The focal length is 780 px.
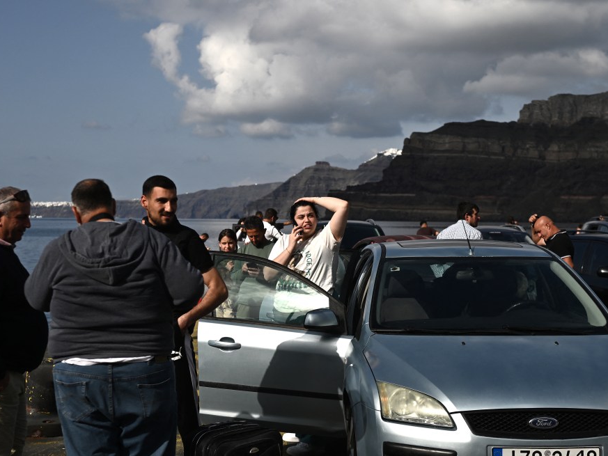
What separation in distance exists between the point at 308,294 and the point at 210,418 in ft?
3.37

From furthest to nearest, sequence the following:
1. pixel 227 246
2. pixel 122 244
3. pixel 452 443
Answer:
pixel 227 246 > pixel 452 443 > pixel 122 244

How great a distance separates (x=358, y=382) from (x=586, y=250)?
27.4 feet

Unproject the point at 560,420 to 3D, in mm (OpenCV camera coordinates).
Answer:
(1184, 886, 3598)

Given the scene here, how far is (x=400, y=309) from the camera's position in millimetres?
4689

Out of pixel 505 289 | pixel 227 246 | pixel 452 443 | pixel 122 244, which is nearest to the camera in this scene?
pixel 122 244

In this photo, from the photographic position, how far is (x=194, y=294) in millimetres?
3078

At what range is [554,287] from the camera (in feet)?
16.1

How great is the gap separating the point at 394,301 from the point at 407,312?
0.38 feet

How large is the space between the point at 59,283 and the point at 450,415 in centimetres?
187

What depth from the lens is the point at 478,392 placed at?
367 cm

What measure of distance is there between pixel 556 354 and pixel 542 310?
2.30 feet

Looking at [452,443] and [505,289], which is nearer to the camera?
[452,443]

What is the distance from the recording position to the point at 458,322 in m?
4.51

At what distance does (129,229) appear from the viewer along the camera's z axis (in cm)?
304

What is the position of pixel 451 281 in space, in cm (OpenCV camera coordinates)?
(93, 34, 491)

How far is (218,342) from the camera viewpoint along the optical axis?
16.3 ft

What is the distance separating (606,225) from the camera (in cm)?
2053

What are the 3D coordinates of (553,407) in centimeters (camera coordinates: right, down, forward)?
(115, 83, 359)

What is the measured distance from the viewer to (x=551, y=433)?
356 centimetres

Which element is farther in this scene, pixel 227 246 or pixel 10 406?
pixel 227 246

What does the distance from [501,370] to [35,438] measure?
396 cm
